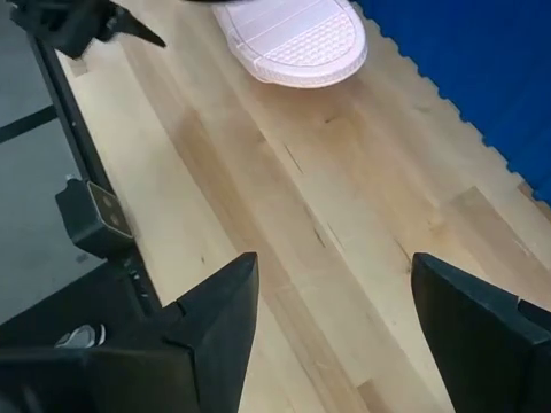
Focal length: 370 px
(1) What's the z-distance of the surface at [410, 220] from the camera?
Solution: 30.3 centimeters
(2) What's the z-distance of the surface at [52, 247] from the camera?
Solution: 124.1 centimeters
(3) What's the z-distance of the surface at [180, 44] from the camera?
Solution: 40.6 centimeters
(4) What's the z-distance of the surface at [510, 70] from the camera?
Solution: 25.7 centimeters
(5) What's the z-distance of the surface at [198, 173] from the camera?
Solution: 34.2 centimeters
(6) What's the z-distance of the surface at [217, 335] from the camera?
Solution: 6.8 centimeters
